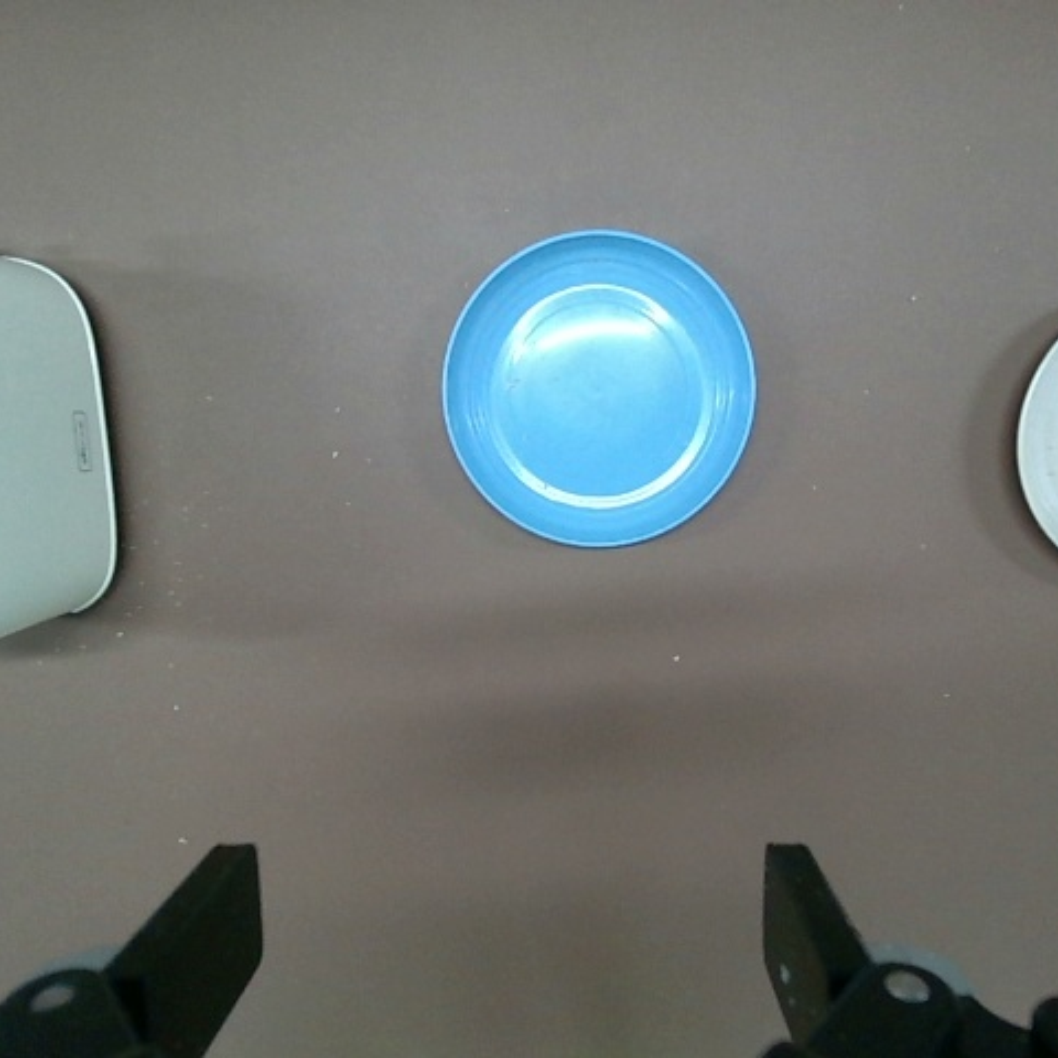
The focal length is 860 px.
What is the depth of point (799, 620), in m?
0.59
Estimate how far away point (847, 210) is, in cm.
55.0
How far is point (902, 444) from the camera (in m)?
0.57
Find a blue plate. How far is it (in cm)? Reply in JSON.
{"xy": [598, 362], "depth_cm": 55.7}
